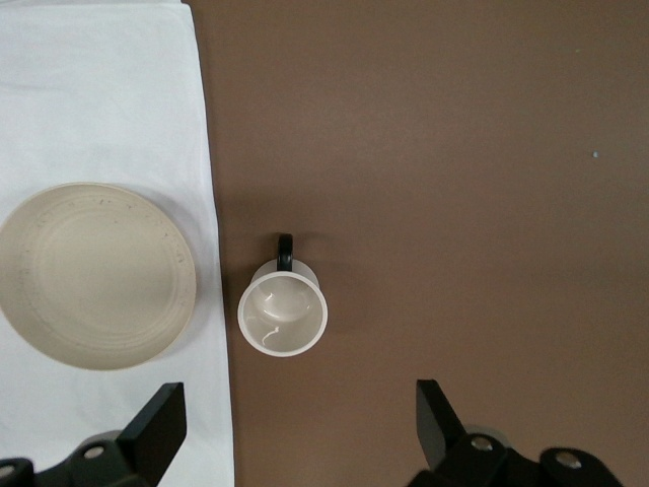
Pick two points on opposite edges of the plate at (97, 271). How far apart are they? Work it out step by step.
Physical span ≈ 22.1 cm
Opposite edges: (98, 184), (98, 368)
Span in the image = 368 - 184 = 184 px
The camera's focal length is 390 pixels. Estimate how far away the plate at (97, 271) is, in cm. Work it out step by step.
Distance = focal length · physical span / span in the image = 390 · 22.1 / 184 = 46.8 cm
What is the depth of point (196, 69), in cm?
44.0
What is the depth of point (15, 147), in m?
0.44
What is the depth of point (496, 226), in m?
0.50
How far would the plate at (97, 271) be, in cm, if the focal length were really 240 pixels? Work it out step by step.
Distance = focal length · physical span / span in the image = 240 · 22.1 / 184 = 28.8 cm
